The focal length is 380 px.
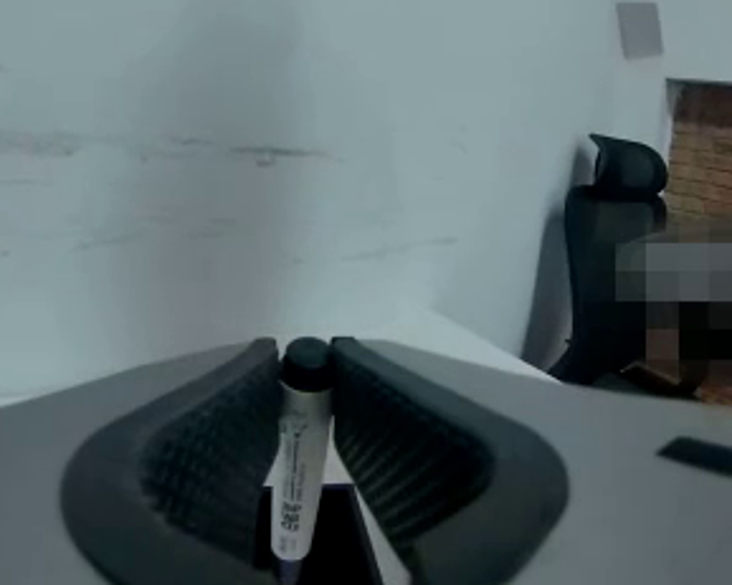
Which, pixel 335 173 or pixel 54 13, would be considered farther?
pixel 335 173

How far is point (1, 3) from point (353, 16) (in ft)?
1.316

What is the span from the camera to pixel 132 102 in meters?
0.290

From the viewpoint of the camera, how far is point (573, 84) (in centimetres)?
87.9

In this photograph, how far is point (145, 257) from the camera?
14.66 inches

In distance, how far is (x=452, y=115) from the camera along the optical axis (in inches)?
23.37

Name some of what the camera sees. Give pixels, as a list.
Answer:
- white pen (297, 462)

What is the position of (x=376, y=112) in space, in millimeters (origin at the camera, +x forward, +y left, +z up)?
(488, -20, 243)

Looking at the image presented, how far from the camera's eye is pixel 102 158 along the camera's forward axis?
297mm

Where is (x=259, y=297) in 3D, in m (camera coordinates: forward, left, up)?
(0.494, 0.136, -0.010)

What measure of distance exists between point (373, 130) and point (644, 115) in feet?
4.180

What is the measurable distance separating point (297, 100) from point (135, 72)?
0.192m

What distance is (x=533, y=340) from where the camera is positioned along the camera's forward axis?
125.3 cm

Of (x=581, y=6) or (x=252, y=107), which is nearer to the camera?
(x=252, y=107)

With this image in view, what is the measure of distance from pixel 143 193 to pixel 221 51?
0.570ft

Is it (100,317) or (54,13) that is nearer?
(54,13)

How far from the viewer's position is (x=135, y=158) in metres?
0.318

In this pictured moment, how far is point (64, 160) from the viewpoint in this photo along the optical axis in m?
0.275
